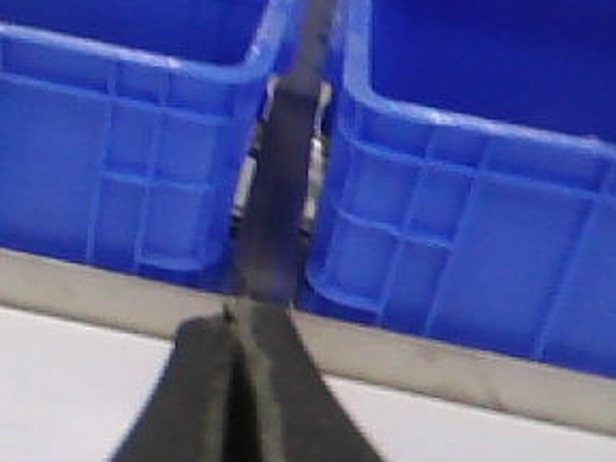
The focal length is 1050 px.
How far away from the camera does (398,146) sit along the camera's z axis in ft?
1.875

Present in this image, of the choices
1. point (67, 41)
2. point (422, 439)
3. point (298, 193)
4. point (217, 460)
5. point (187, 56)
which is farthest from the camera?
point (187, 56)

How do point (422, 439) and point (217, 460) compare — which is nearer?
point (217, 460)

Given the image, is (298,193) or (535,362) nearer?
(535,362)

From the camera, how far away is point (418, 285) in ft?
2.047

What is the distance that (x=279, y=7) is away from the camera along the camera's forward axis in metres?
0.642

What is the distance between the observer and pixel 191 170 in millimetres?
591

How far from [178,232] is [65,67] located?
4.72 inches

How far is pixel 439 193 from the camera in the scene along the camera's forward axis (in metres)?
0.586

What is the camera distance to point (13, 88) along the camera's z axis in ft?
1.864

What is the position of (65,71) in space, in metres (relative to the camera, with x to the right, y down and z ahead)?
(-0.132, -0.086, 0.559)

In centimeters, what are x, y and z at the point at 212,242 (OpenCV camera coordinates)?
(-5.7, 0.7, 63.1)

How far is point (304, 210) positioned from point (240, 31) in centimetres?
20.8

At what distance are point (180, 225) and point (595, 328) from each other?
0.244 m

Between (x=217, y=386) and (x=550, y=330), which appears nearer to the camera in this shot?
(x=217, y=386)

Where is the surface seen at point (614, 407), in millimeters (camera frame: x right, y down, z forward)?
(175, 99, 645)

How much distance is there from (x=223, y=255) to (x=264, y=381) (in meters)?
0.558

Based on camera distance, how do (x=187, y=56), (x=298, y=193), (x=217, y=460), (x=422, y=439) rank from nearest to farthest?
(x=217, y=460), (x=422, y=439), (x=298, y=193), (x=187, y=56)

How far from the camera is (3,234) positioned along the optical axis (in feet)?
2.057

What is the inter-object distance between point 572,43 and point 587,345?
31.5cm

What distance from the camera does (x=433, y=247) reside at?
1.990 feet

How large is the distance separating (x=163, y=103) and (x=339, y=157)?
0.356ft

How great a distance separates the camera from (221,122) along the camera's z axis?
570mm
